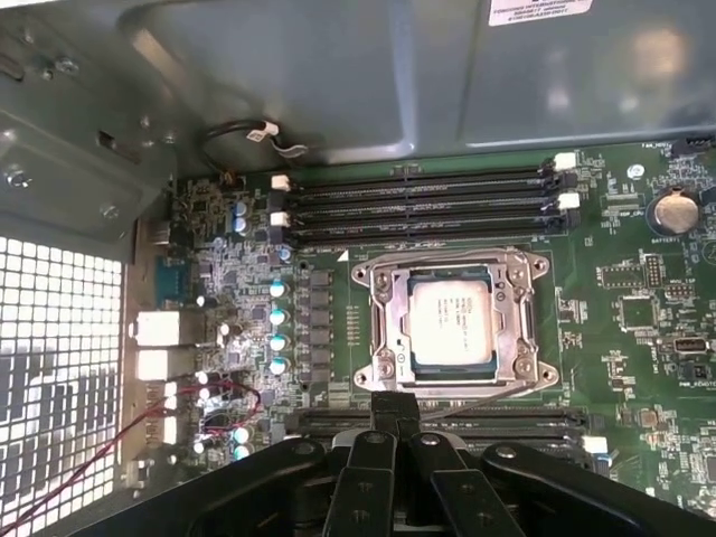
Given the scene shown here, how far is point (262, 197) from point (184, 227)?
4.8 cm

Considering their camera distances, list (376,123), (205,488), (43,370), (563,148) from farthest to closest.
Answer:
1. (563,148)
2. (376,123)
3. (43,370)
4. (205,488)

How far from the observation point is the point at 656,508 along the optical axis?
0.267ft

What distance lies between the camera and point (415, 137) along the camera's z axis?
8.83 inches

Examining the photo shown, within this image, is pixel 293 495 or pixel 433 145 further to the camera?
pixel 433 145

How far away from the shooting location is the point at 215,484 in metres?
0.091

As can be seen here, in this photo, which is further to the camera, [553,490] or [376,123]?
[376,123]

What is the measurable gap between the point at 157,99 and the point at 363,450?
0.160 m

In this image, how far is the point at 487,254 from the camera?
9.03 inches

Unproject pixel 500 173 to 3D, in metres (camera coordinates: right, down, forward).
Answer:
(0.075, -0.053, 0.233)

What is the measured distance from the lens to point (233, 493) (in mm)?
89

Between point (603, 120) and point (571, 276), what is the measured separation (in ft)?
0.253

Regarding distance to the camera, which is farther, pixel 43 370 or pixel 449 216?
pixel 449 216

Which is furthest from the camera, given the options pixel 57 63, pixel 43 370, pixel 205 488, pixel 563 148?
pixel 563 148

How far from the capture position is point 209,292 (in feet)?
0.830

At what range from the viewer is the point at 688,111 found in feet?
0.663

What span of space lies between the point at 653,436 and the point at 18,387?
276mm

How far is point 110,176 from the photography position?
0.593 feet

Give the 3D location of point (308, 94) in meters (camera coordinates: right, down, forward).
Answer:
(-0.021, -0.075, 0.185)

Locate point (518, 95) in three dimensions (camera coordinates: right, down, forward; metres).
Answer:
(0.067, -0.075, 0.185)

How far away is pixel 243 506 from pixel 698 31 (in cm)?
19.8

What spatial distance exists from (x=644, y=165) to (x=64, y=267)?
0.282 metres

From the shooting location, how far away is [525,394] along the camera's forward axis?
0.221 meters
